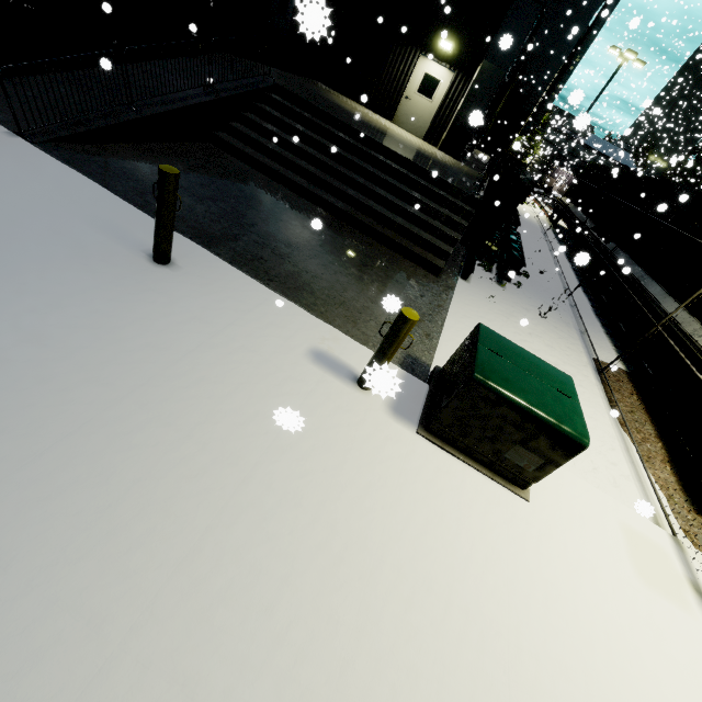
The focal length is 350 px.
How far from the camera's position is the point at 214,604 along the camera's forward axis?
225 centimetres

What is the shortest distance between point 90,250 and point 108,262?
276mm

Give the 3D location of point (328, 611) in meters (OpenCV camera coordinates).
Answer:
(-0.16, 1.83, 2.47)

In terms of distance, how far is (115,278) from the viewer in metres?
3.95

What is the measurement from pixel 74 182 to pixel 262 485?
5158 mm

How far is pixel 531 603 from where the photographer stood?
315 cm

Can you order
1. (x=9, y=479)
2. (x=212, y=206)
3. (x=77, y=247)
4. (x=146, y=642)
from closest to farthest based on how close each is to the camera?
1. (x=146, y=642)
2. (x=9, y=479)
3. (x=77, y=247)
4. (x=212, y=206)

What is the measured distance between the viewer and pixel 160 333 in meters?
3.64

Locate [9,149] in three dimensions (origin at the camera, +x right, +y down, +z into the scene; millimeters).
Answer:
(-4776, -2813, 4906)

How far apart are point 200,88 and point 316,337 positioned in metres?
7.50

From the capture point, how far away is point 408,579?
2.87 meters

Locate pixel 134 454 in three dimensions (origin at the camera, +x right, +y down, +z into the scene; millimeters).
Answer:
(-1667, 798, 2701)

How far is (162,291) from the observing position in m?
4.10

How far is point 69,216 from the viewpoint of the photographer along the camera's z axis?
4391 millimetres

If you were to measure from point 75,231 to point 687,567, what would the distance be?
8555 mm

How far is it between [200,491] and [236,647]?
103 centimetres

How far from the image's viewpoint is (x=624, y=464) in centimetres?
580

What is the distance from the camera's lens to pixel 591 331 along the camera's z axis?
10.1 metres

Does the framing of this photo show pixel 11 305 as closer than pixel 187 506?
No

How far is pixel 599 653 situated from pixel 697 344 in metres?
6.91

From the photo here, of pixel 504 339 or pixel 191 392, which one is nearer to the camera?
pixel 191 392

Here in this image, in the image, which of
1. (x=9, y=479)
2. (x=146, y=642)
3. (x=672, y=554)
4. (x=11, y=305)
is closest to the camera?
(x=146, y=642)

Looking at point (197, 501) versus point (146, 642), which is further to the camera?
point (197, 501)
